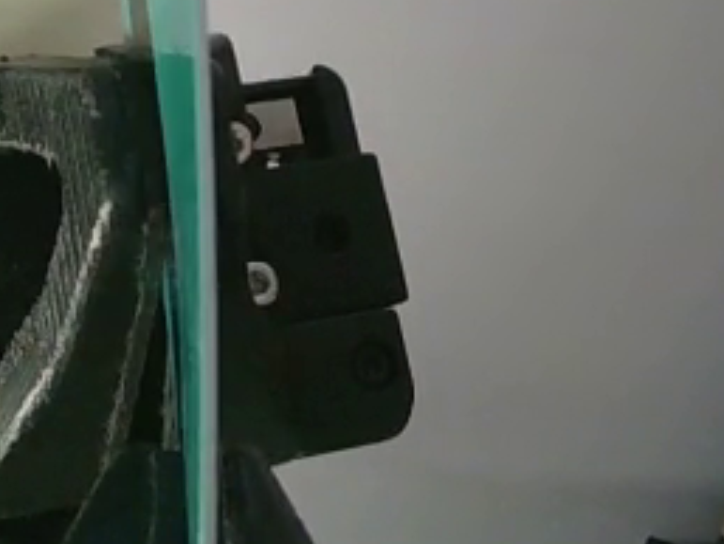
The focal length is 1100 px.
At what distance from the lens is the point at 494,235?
2.431 ft

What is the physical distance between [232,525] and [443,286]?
2.194 feet

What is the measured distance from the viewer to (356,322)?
180 mm

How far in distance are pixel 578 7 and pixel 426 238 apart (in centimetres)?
17.6

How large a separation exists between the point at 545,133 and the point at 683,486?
0.836 feet

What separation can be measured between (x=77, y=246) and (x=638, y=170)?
0.668 metres

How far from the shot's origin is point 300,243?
7.21 inches

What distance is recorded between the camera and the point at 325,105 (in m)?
0.196

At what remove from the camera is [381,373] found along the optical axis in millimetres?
180

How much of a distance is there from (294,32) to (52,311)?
0.593 meters

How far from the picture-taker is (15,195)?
0.148m

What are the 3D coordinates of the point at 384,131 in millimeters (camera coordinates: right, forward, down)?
(14, 715, -91)

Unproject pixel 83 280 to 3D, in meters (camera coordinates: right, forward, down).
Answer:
(-0.028, 0.110, 0.001)

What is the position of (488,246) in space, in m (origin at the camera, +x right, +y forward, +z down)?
(0.080, 0.742, -0.018)

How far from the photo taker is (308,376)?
0.579ft

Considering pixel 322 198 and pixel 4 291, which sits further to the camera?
pixel 322 198

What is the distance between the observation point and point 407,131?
717 mm

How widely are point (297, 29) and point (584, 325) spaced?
0.270m

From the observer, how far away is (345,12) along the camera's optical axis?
693 mm

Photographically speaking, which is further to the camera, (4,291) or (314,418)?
(314,418)
